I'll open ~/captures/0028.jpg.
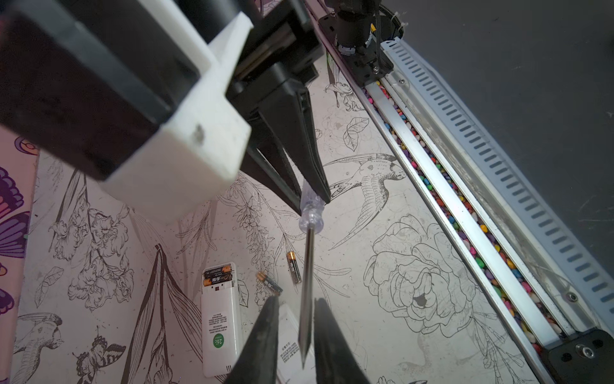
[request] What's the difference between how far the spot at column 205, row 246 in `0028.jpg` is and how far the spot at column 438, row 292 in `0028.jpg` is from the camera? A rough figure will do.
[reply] around 8 cm
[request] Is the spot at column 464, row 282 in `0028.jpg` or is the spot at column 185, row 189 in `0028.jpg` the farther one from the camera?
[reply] the spot at column 464, row 282 in `0028.jpg`
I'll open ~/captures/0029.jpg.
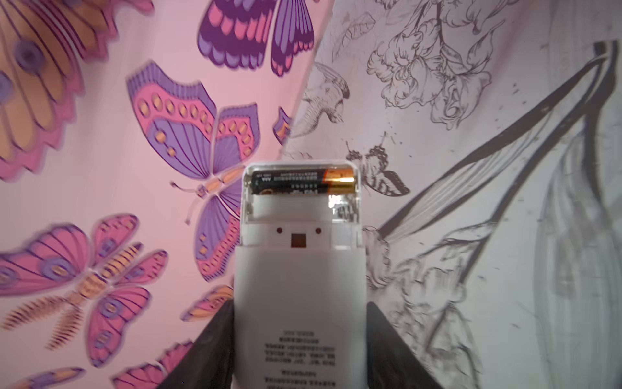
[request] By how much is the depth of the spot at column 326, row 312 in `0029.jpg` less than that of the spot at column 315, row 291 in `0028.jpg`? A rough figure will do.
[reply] 22 cm
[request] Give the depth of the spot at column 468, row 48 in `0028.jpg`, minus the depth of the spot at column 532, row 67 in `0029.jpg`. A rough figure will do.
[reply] 23 cm
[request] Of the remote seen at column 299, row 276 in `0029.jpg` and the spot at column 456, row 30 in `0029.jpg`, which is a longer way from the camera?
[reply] the spot at column 456, row 30 in `0029.jpg`
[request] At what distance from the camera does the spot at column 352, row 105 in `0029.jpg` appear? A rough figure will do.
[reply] around 27 cm
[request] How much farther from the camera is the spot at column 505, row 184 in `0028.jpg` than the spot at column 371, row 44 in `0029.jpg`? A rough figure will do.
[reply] 4 cm
